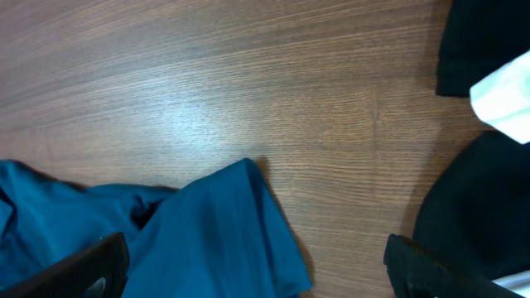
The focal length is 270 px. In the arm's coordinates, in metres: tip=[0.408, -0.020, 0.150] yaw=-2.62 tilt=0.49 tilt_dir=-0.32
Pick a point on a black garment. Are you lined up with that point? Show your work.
Black garment: at (486, 36)
Going straight down, the gripper lands at: (322, 175)
Error right in the image ≈ 0.110 m
Error up in the image ≈ 0.105 m
Image right, in the arm's axes = (cos(yaw), sin(yaw)) = (cos(-2.62), sin(-2.62)) = (-0.867, -0.498)
Image up, in the arm's axes = (-sin(yaw), cos(yaw)) = (0.498, -0.867)
Move = error right · image right + error up · image up = 0.110 · (-0.867, -0.498) + 0.105 · (0.498, -0.867) = (-0.043, -0.146) m
Goal = tip + move = (0.408, -0.020) + (-0.043, -0.146) = (0.365, -0.166) m
Distance to move = √((-0.043)² + (-0.146)²) = 0.152 m
Lined up (within 0.02 m)? 0.152 ≥ 0.02, so no
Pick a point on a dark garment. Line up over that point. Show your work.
Dark garment: at (212, 245)
Going straight down, the gripper lands at: (322, 175)
Error right in the image ≈ -0.099 m
Error up in the image ≈ -0.072 m
Image right, in the arm's axes = (cos(yaw), sin(yaw)) = (cos(-2.62), sin(-2.62)) = (-0.867, -0.498)
Image up, in the arm's axes = (-sin(yaw), cos(yaw)) = (0.498, -0.867)
Move = error right · image right + error up · image up = -0.099 · (-0.867, -0.498) + (-0.072) · (0.498, -0.867) = (0.050, 0.112) m
Goal = tip + move = (0.408, -0.020) + (0.050, 0.112) = (0.458, 0.092) m
Distance to move = √(0.050² + 0.112²) = 0.123 m
Lined up to begin with (within 0.02 m)? 0.123 ≥ 0.02, so no
